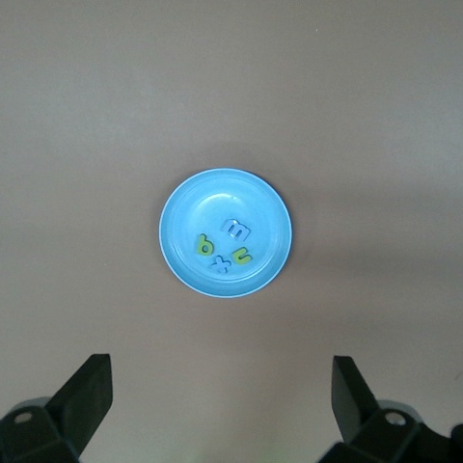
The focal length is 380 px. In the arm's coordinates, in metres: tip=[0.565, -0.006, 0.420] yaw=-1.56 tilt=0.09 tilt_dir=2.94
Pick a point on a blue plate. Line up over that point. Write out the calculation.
Blue plate: pixel (226, 224)
Spot straight below the gripper: (243, 227)
Gap right in the picture: about -0.027 m
Gap up in the picture: about 0.005 m
Picture right, in the arm's axes = (cos(yaw), sin(yaw)) = (cos(-1.56), sin(-1.56)) = (0.011, -1.000)
Picture up, in the arm's axes = (-sin(yaw), cos(yaw)) = (1.000, 0.011)
Move = gap right * picture right + gap up * picture up = -0.027 * (0.011, -1.000) + 0.005 * (1.000, 0.011) = (0.005, 0.027) m
Target = tip + move = (0.565, -0.006) + (0.005, 0.027) = (0.570, 0.021) m
Distance to move = sqrt(0.005^2 + 0.027^2) = 0.027 m
Lined up already (within 0.02 m)? 0.027 >= 0.02, so no
